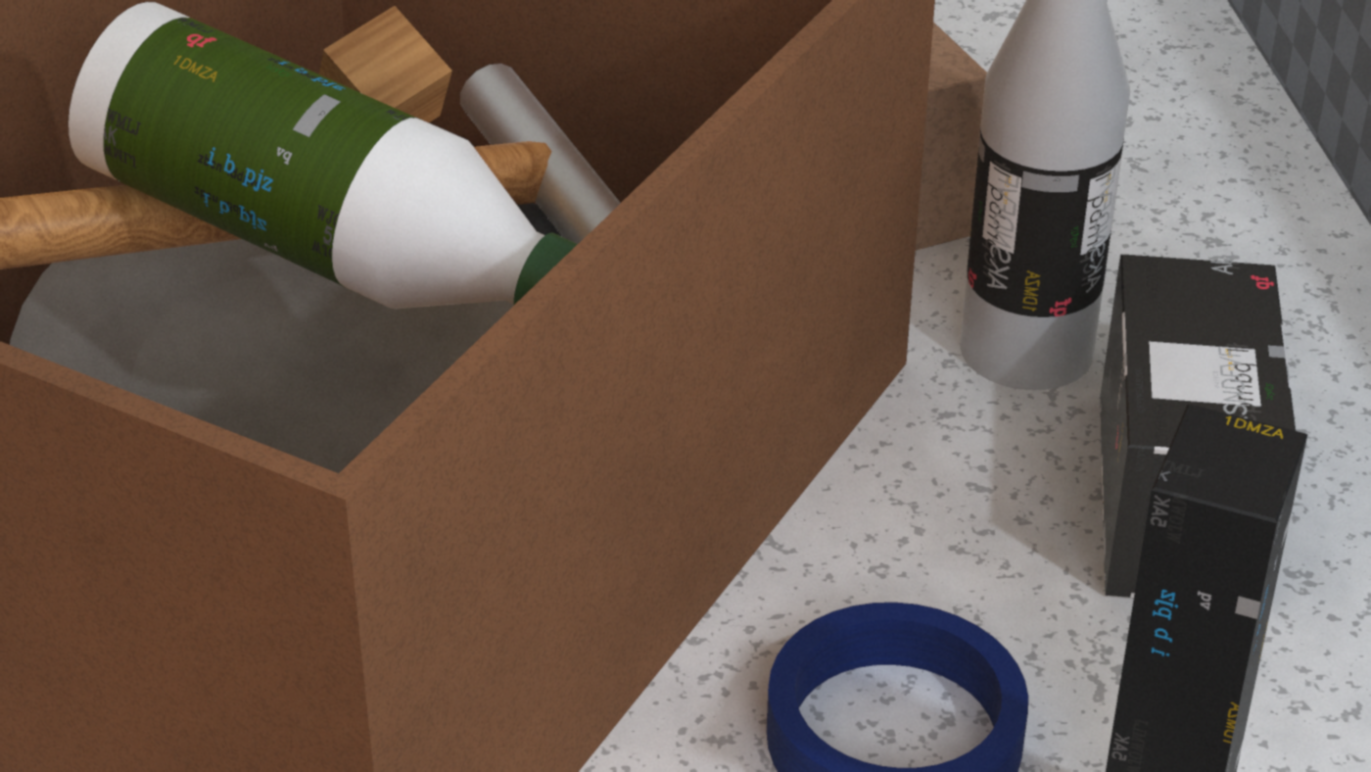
Determine whether the block @ <390, 66> is positioned at a distance of less than 2000mm from the camera. Yes or no? -> yes
Please report the distance between the lens and the bottle @ <301, 166>. I need it in millimeters. Just the number. -> 836
Give the 3D distance separating the bottle @ <301, 166> and the block @ <390, 66>. I need it in millimeters. Just the number. -> 106
i need the depth for the spot at <1266, 185>
I need it in millimeters. Just the number. -> 1213
